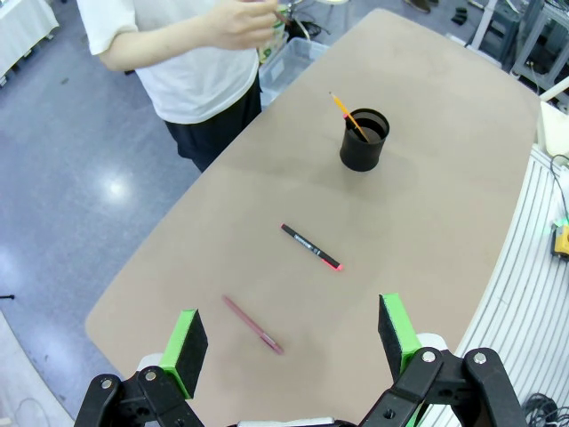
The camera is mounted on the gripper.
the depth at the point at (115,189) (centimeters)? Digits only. 175.1
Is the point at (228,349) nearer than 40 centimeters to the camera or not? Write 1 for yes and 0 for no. 0
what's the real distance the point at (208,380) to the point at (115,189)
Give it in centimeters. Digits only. 161.4
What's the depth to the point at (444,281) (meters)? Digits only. 0.545
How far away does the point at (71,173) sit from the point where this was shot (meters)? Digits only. 1.817
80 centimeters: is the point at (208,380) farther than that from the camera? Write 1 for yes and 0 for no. 0
